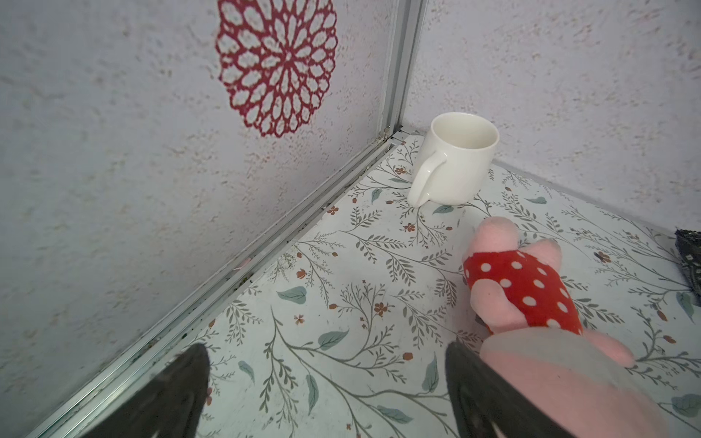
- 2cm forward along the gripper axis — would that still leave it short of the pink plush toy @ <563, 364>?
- yes
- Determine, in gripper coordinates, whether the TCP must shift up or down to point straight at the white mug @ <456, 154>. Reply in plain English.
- To aim directly at the white mug @ <456, 154>, the end effector must shift, in its own frame, up.
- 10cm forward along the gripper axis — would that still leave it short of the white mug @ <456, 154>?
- yes
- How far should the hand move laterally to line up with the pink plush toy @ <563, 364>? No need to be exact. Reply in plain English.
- The side offset from the fingertips to the pink plush toy @ <563, 364> works out to 14cm to the right.
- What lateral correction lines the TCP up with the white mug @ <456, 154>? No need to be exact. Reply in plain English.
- Laterally, the white mug @ <456, 154> lies away from the gripper tips by 14cm to the right.
